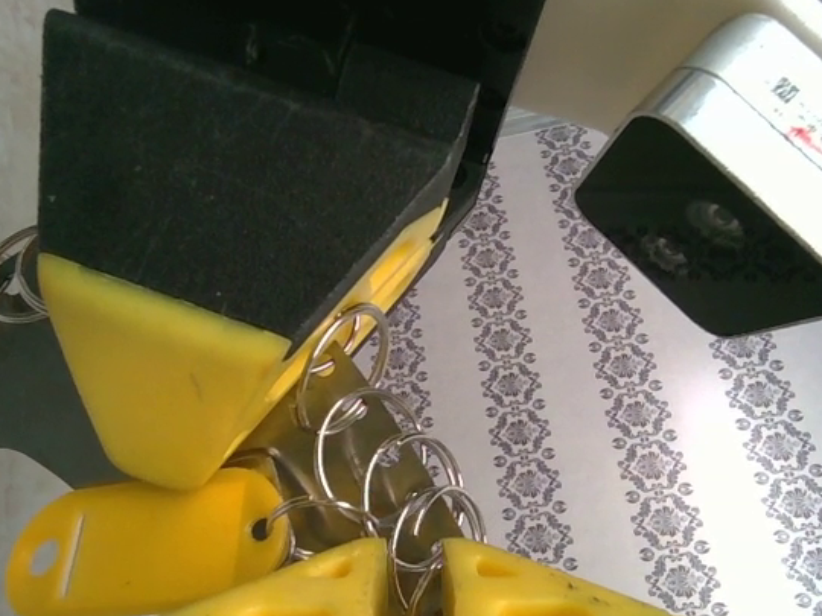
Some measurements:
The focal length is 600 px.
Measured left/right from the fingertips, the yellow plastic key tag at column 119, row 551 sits 4.6 centimeters left.
